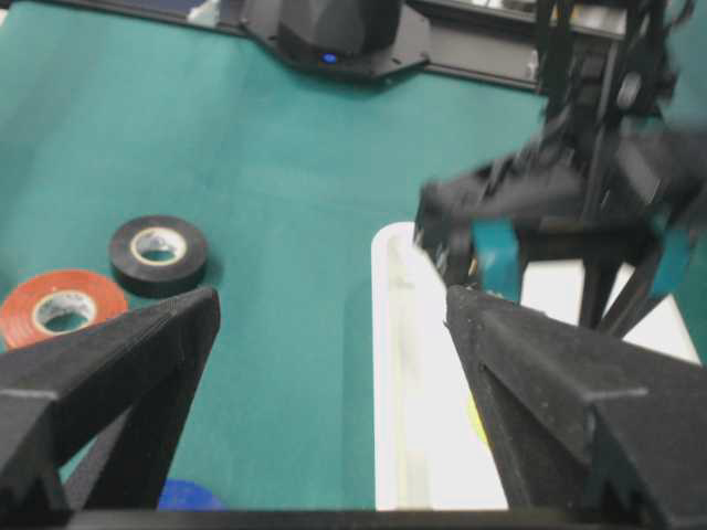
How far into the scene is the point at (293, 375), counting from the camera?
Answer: 0.444 m
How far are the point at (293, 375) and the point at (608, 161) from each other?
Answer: 0.230 m
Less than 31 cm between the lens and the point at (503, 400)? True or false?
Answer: True
